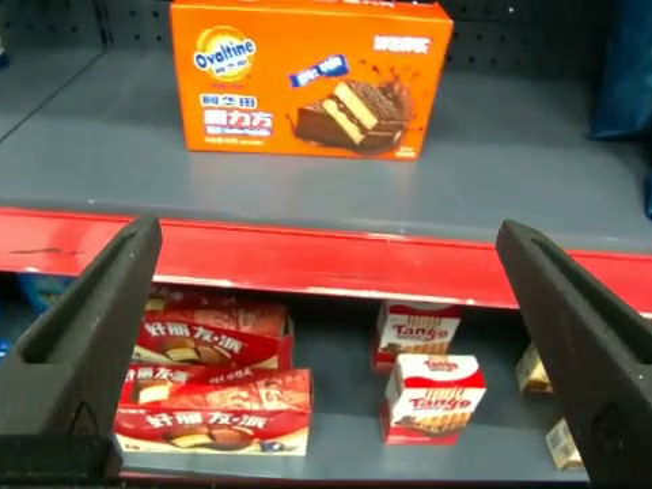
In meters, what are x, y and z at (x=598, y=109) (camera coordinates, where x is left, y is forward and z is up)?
(-0.236, 0.400, 0.118)

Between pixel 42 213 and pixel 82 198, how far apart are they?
0.03 meters

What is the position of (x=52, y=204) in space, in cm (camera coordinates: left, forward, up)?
(17.2, 27.0, 2.5)

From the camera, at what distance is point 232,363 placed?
601 mm

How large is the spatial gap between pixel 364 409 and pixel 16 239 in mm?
474

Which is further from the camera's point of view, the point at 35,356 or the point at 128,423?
the point at 128,423

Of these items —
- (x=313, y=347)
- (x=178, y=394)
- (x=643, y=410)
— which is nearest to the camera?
(x=643, y=410)

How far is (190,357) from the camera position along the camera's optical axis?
606 mm

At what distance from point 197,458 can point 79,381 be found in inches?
20.89

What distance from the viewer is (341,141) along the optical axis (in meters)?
0.32

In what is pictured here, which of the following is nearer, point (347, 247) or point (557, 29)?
point (347, 247)

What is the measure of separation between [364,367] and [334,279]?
16.02 inches

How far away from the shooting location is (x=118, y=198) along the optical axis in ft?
0.90

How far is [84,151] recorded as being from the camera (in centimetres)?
31.5

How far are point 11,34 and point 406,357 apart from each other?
1.885 ft

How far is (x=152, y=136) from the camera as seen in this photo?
1.108 feet

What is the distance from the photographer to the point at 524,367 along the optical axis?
65.5 cm

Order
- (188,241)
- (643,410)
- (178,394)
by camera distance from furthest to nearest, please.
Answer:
1. (178,394)
2. (188,241)
3. (643,410)

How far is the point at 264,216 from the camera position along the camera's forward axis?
27.1 centimetres

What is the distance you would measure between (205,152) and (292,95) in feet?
0.26

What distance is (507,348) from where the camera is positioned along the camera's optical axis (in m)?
0.70

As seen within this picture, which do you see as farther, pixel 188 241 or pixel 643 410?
pixel 188 241

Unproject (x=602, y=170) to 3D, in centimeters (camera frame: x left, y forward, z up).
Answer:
(-20.8, 34.9, 5.6)
